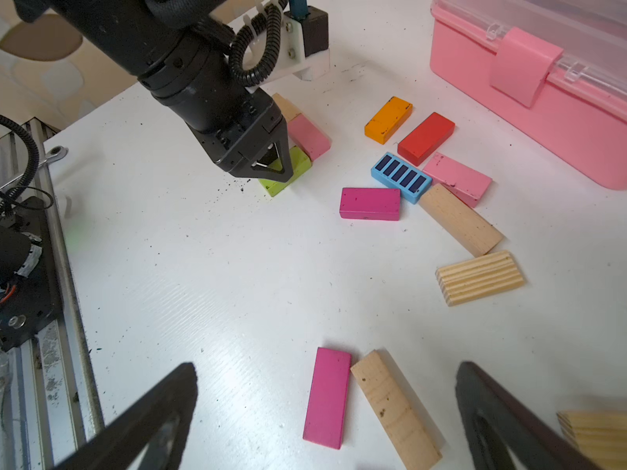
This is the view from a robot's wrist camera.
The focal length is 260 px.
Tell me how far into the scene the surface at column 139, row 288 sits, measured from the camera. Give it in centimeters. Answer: About 29.8 cm
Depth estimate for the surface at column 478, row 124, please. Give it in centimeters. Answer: About 29.6 cm
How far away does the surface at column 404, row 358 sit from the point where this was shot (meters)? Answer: About 0.217 m
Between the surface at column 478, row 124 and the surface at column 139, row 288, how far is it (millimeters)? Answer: About 419 mm
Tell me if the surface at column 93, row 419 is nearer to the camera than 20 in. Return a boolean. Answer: True
